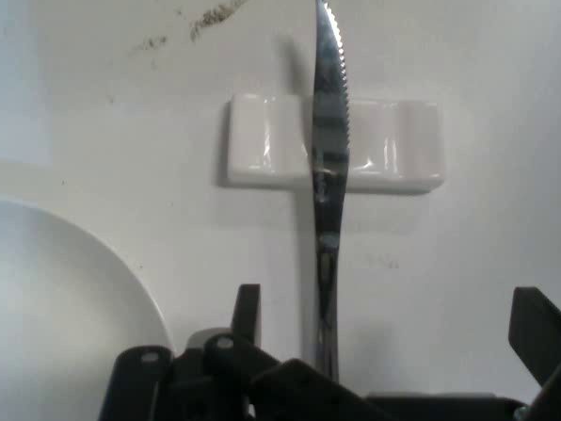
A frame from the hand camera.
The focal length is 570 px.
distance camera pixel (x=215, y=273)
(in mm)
267 millimetres from the camera.
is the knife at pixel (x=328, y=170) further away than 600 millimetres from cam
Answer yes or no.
no
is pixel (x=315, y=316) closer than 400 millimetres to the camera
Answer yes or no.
yes
